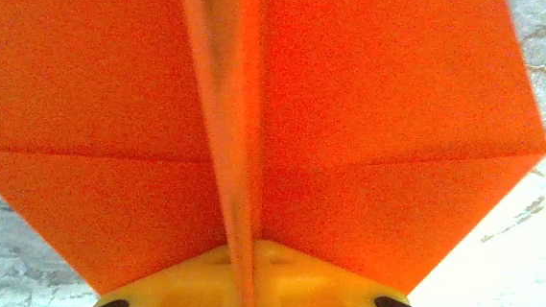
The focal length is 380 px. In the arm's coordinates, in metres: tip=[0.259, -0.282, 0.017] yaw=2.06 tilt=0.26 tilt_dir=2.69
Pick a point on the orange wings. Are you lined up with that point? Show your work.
Orange wings: at (95, 69)
Spot straight below the gripper: (246, 252)
Gap right in the image ≈ -0.029 m
Gap up in the image ≈ 0.050 m
Image right, in the arm's axes = (cos(yaw), sin(yaw)) = (cos(2.06), sin(2.06)) = (-0.470, 0.883)
Image up, in the arm's axes = (-sin(yaw), cos(yaw)) = (-0.883, -0.470)
Move = gap right × image right + gap up × image up = -0.029 × (-0.470, 0.883) + 0.050 × (-0.883, -0.470) = (-0.031, -0.049) m
New position = tip + move = (0.259, -0.282) + (-0.031, -0.049) = (0.228, -0.331) m
Distance to move = √((-0.031)² + (-0.049)²) = 0.058 m
Lined up (within 0.02 m)? 0.058 ≥ 0.02, so no
